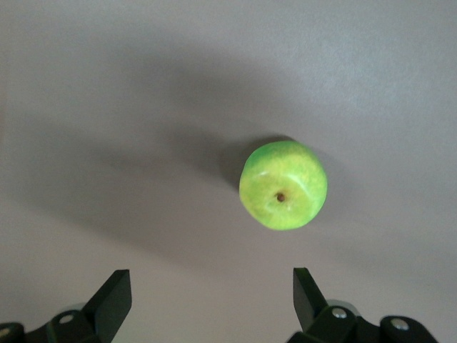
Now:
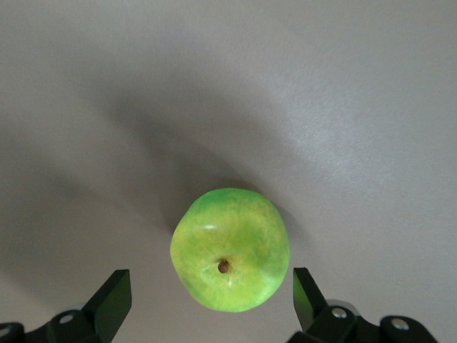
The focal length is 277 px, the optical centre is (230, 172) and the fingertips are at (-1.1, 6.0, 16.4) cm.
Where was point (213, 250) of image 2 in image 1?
[271, 188]
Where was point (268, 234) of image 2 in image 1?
[306, 166]
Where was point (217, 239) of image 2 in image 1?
[271, 179]
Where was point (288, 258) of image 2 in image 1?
[326, 180]
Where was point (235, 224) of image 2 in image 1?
[281, 166]
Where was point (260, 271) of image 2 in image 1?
[307, 192]
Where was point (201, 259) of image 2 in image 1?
[264, 196]
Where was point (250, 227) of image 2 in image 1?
[292, 165]
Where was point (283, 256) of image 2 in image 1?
[321, 179]
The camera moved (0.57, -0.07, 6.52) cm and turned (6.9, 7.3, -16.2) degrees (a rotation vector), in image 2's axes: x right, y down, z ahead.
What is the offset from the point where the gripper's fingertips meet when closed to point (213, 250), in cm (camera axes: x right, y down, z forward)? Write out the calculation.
Same point in image 1: (271, 188)
Lens distortion: small
Without the rotation = (271, 188) rotated by (-6.9, -7.3, 16.2) degrees = (225, 227)
Parallax in y = 227 − 250 = -23 px
Pixels from centre = 227 − 172 = 55 px
Depth = (focal length × move down − pixels from centre × move ahead) ÷ parallax = (277 × (-0.07) − 55 × 6.52) ÷ (-23) = (-19.39 − 358.6) ÷ (-23) = -377.99 ÷ (-23) = 16.4 cm
Right of the camera = (x − centre x) × depth ÷ focal length = (213 − 230) × 16.4 ÷ 277 = -1.0 cm
Down from the camera = (y − centre y) × depth ÷ focal length = (250 − 172) × 16.4 ÷ 277 = 4.6 cm
From the fingertips = (right, down, depth) − fingertips = (-1.0, 4.6, 16.4) − (-1.1, 6.0, 16.4) = (0.1, -1.4, 0.0) cm
If I closed now, would that point be between the fingertips? maybe
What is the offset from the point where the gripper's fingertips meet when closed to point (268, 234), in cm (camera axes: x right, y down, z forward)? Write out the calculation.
Same point in image 1: (306, 166)
Lens distortion: small
Without the rotation = (306, 166) rotated by (-6.9, -7.3, 16.2) degrees = (264, 215)
Parallax in y = 215 − 234 = -19 px
Pixels from centre = 215 − 172 = 43 px
Depth = (focal length × move down − pixels from centre × move ahead) ÷ parallax = (277 × (-0.07) − 43 × 6.52) ÷ (-19) = (-19.39 − 280.36) ÷ (-19) = -299.75 ÷ (-19) = 15.8 cm
Right of the camera = (x − centre x) × depth ÷ focal length = (268 − 230) × 15.8 ÷ 277 = 2.2 cm
Down from the camera = (y − centre y) × depth ÷ focal length = (234 − 172) × 15.8 ÷ 277 = 3.5 cm
From the fingertips = (right, down, depth) − fingertips = (2.2, 3.5, 15.8) − (-1.1, 6.0, 16.4) = (3.3, -2.5, -0.6) cm
If I closed now, would that point be between the fingertips? no
